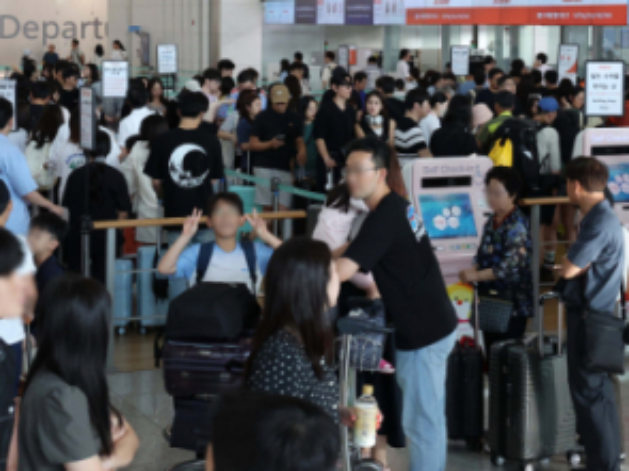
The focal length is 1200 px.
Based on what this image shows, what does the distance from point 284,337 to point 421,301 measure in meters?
1.03

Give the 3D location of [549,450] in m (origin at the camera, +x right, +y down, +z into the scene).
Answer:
(1.09, 1.00, 5.55)

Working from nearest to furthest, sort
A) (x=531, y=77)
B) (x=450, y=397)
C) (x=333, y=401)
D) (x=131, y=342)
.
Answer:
(x=333, y=401), (x=450, y=397), (x=131, y=342), (x=531, y=77)

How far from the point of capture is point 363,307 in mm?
4791

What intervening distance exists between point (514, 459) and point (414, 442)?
0.99 meters

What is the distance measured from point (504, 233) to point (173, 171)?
261 centimetres

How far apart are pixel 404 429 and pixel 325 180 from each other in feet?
18.1

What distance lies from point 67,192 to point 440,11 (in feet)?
38.3

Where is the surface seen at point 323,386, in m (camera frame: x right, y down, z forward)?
(0.03, 0.47, 3.77)

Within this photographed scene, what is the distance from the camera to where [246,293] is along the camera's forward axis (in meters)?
4.89

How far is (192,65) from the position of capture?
29.1m

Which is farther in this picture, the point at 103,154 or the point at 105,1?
the point at 105,1

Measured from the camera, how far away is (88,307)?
2.96m

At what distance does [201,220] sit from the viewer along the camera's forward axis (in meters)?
6.49

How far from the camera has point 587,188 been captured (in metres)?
5.15

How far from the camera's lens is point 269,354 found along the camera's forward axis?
3.71 m

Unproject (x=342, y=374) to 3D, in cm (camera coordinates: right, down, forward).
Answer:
(11, 53, 460)

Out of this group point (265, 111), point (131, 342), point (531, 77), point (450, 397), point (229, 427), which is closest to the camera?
point (229, 427)

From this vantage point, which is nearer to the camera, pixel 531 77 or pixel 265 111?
pixel 265 111

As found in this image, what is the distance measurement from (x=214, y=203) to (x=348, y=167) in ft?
3.41

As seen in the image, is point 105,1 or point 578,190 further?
point 105,1

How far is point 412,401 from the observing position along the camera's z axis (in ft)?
15.5

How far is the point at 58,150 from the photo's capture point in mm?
8878
